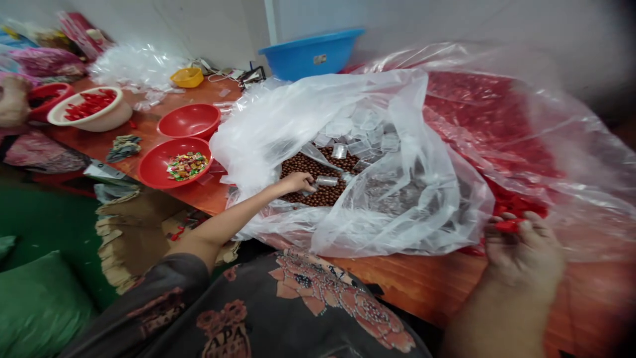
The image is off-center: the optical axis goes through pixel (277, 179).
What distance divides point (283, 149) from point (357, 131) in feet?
0.725

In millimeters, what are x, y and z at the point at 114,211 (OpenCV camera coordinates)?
(-711, 183, 677)

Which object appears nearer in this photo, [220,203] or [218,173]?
[220,203]

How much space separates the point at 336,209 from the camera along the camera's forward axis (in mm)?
319

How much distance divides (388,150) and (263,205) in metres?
0.350

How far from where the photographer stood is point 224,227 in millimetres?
312

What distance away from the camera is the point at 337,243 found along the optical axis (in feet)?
1.075

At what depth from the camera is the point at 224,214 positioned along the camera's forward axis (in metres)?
0.317

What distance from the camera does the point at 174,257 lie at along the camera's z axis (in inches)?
8.87

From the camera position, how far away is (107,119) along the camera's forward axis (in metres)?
0.628

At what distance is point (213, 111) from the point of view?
0.626m

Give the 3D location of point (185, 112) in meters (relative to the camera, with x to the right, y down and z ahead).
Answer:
(-0.369, -0.350, 0.620)

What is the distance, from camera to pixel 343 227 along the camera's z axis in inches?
12.59

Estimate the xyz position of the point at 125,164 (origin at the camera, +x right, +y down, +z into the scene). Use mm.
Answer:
(-617, -76, 632)

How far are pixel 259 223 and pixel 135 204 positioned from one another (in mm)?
719

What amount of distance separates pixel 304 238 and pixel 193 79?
1.103 meters

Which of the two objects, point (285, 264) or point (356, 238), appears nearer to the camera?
point (285, 264)

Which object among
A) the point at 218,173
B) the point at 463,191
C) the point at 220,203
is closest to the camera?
the point at 463,191

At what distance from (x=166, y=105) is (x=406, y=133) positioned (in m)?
1.030

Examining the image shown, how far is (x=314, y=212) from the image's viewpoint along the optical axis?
36.2cm

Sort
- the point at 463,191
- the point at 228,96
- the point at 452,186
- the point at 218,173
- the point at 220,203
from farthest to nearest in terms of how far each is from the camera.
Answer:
the point at 228,96
the point at 218,173
the point at 220,203
the point at 463,191
the point at 452,186

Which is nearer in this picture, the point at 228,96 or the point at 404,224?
the point at 404,224

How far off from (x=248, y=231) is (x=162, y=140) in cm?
67.8
